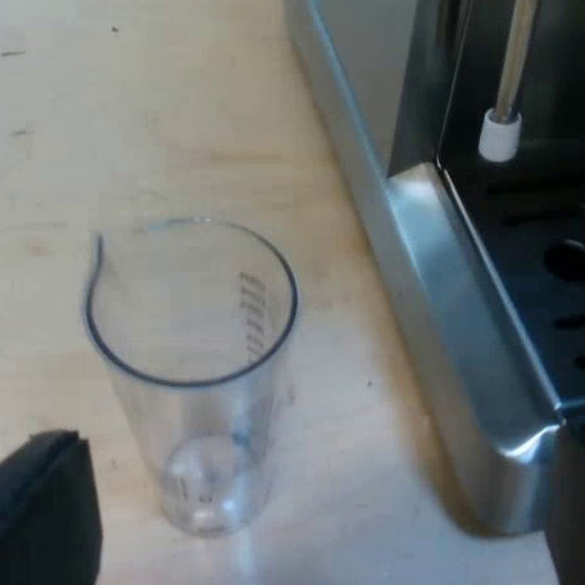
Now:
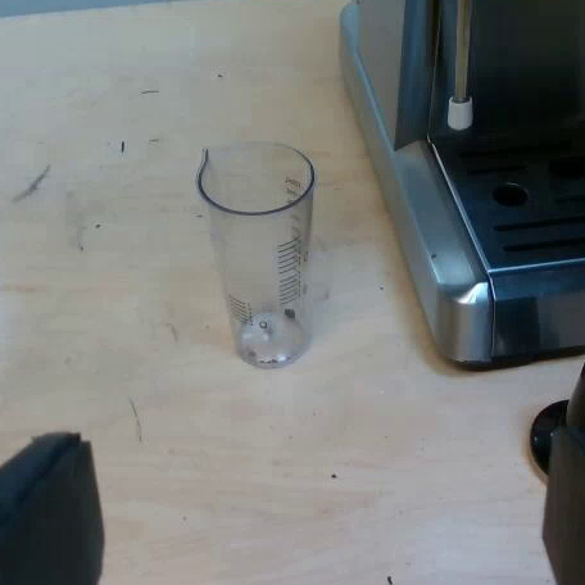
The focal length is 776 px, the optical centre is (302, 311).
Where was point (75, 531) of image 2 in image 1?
on the gripper
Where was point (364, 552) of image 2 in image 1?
out of view
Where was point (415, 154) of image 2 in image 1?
[419, 187]
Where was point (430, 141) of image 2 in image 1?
[441, 166]
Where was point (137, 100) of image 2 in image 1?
out of view
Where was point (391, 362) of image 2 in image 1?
[396, 516]
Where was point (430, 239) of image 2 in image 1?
[456, 339]
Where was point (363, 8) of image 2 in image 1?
out of view
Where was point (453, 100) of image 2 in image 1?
[492, 118]
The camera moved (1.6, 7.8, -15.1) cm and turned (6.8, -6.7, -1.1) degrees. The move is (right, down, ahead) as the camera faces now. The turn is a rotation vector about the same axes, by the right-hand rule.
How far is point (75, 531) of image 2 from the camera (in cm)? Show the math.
Same point in image 1: it moves with the camera, so can't triangulate
Estimated depth: about 10.8 cm
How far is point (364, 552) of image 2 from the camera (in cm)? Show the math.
Same point in image 1: out of view, so can't triangulate
Estimated depth: about 34.1 cm
